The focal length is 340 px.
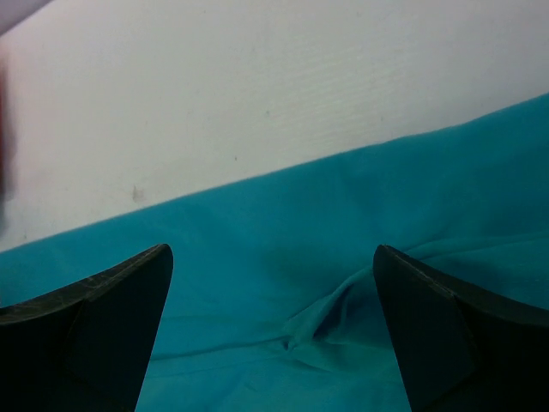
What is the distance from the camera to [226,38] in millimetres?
262

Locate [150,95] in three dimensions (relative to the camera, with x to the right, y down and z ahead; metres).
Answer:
(-0.109, -0.097, 0.299)

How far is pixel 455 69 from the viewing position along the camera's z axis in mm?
180

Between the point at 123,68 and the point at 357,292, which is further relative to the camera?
the point at 123,68

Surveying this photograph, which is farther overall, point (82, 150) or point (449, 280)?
point (82, 150)

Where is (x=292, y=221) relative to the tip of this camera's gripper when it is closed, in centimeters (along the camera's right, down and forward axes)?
(1.5, -0.8, 6.6)

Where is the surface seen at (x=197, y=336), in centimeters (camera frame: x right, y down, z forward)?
(-5.4, 9.5, 24.3)

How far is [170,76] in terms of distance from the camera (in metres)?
0.29

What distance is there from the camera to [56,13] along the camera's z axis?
1.293 ft

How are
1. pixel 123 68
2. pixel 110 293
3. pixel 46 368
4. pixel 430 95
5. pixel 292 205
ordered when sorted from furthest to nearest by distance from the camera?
pixel 123 68
pixel 292 205
pixel 430 95
pixel 110 293
pixel 46 368

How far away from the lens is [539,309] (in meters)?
0.08

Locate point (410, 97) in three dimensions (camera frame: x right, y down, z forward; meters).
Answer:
(0.078, -0.061, 0.190)

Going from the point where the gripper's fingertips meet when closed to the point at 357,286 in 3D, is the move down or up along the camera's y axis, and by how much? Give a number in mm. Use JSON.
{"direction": "down", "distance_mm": 27}

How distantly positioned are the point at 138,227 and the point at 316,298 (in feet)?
0.54

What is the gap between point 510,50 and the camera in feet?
0.55

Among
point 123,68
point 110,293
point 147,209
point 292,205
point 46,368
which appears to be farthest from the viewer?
point 123,68

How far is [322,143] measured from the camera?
0.702 ft

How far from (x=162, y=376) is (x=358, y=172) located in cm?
20.9

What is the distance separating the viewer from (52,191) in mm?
361

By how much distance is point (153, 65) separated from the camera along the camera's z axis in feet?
0.99

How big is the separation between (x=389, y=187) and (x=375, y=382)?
10.7 centimetres

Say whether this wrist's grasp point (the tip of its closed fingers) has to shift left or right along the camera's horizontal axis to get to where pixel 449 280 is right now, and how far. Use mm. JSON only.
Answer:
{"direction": "right", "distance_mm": 54}

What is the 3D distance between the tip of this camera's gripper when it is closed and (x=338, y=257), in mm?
66

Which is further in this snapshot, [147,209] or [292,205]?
[147,209]

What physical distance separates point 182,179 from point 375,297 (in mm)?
170

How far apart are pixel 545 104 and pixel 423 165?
0.193ft

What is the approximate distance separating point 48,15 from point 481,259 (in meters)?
0.51
